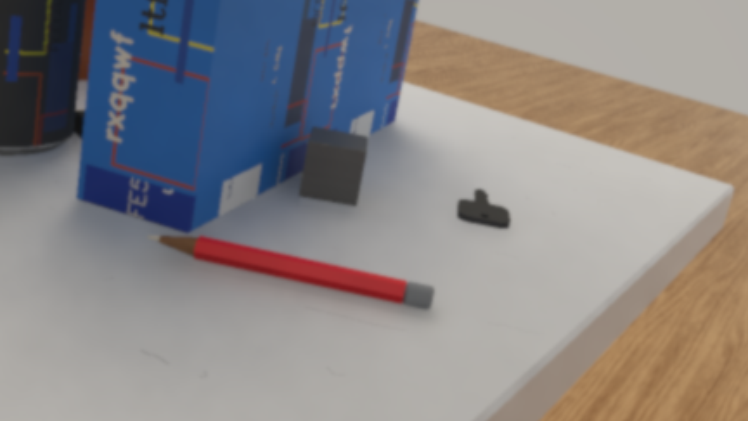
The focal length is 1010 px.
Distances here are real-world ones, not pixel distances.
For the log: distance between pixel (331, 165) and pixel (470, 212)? about 68 millimeters
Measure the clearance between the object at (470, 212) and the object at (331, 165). about 46 millimeters
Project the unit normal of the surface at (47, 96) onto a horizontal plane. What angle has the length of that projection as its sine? about 90°
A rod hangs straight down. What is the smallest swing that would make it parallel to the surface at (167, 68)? about 0°
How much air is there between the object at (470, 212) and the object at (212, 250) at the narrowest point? about 98 millimeters
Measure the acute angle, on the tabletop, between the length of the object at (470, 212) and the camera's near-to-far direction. about 1°
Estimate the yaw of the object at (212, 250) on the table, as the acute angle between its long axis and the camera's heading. about 86°
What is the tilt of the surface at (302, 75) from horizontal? about 90°
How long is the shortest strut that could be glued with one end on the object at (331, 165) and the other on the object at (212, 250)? about 83 millimeters
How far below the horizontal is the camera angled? about 19°
